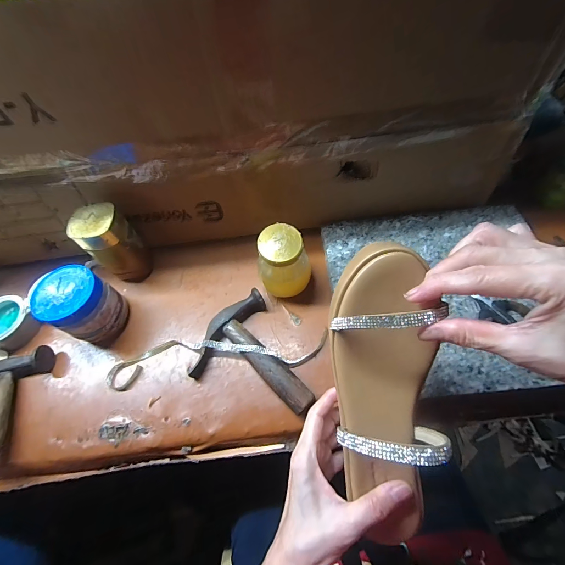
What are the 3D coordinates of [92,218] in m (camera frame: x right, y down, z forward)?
(-0.241, -0.082, 0.392)

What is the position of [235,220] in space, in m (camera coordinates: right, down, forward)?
(-0.069, -0.093, 0.452)

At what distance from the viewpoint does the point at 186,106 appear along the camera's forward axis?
310 millimetres

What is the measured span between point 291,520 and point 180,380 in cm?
20.4

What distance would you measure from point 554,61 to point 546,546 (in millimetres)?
1008

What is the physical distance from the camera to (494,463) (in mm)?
810

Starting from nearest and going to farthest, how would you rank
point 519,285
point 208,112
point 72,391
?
point 519,285 → point 208,112 → point 72,391

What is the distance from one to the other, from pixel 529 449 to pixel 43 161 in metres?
1.180

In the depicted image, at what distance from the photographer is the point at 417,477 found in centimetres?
25.1

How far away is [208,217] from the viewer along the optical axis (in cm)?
45.3

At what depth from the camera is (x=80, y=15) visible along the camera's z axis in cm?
24.0

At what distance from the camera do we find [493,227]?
20.3 centimetres

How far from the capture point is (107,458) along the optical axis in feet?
1.236

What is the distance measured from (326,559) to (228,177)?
38.8 centimetres

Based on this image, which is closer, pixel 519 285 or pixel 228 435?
pixel 519 285

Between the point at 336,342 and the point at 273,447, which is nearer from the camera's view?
the point at 336,342

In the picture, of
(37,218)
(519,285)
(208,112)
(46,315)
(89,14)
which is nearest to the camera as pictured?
(519,285)

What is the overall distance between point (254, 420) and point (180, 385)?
4.06 inches

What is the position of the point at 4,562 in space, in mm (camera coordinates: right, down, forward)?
(-345, 345, 411)

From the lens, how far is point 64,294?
37.9 cm

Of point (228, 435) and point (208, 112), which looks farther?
point (228, 435)

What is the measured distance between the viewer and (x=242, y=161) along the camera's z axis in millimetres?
366

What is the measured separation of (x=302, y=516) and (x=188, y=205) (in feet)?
1.243
